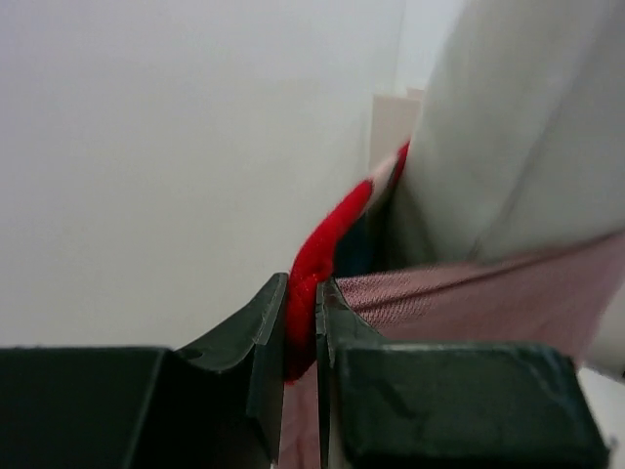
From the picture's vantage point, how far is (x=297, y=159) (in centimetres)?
85.4

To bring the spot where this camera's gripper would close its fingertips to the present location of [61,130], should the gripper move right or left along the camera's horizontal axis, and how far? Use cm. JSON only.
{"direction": "left", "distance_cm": 29.2}

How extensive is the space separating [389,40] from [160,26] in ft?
2.30

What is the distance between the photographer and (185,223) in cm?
64.7

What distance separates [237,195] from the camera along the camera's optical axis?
0.73 meters

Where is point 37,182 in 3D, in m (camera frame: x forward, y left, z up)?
(0.439, 0.323, 0.067)

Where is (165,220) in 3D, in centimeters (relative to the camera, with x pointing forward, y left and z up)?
(61.1, 24.0, 3.1)

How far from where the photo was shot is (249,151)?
722 millimetres

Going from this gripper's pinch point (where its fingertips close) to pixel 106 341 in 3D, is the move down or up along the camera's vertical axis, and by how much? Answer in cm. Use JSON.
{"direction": "down", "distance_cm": 14.2}

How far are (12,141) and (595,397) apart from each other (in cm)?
109.0

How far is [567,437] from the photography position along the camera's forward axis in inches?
1.18

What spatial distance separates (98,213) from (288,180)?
424 mm

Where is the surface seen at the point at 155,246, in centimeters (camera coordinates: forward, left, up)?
(61.1, 25.6, -1.1)

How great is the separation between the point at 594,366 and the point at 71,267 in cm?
107.1

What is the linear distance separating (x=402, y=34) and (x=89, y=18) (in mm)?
877

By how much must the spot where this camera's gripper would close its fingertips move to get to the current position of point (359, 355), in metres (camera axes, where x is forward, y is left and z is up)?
(-0.115, -0.010, 0.006)

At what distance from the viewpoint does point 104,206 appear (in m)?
0.52

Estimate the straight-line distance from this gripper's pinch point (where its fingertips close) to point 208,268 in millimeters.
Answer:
613

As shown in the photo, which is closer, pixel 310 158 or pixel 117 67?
pixel 117 67

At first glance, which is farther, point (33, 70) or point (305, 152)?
point (305, 152)

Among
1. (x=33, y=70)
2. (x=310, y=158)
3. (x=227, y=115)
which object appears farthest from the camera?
(x=310, y=158)

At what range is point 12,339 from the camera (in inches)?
18.56

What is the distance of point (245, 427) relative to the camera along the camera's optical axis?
0.06 m

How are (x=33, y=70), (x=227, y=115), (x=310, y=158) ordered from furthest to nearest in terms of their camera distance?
(x=310, y=158), (x=227, y=115), (x=33, y=70)

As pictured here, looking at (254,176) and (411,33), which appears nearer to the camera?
(254,176)

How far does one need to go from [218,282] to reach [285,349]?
2.193 feet

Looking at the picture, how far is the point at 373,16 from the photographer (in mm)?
921
